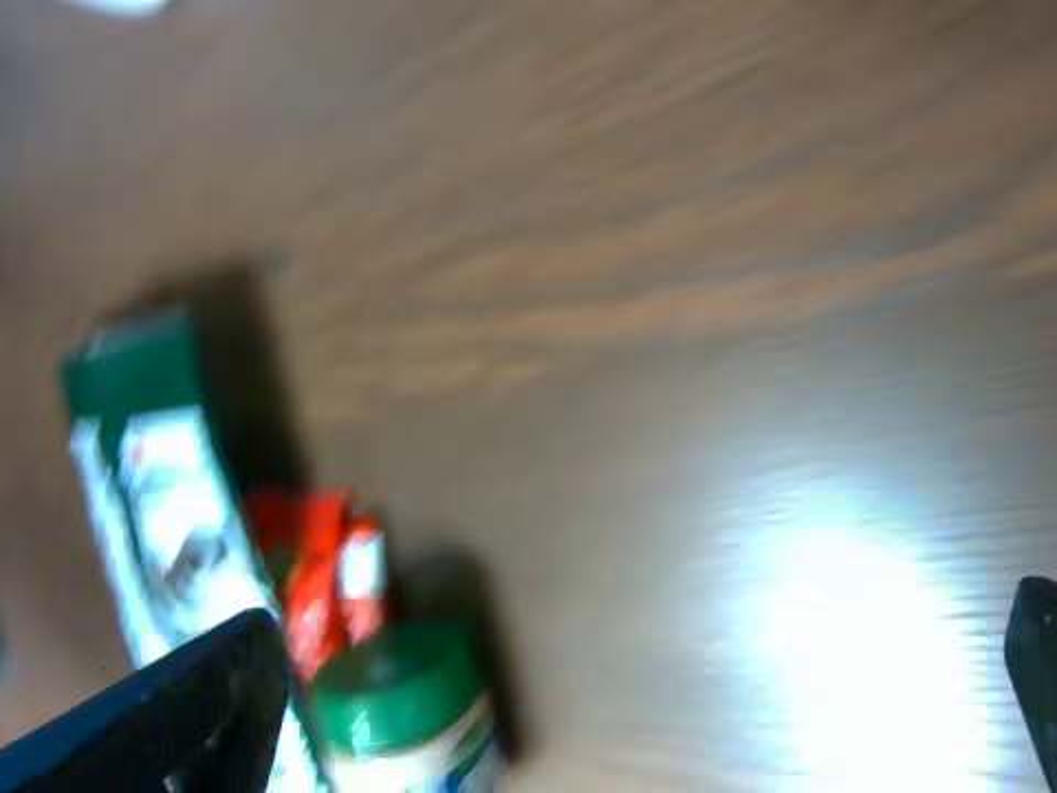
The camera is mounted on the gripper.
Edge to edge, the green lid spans 6.4cm.
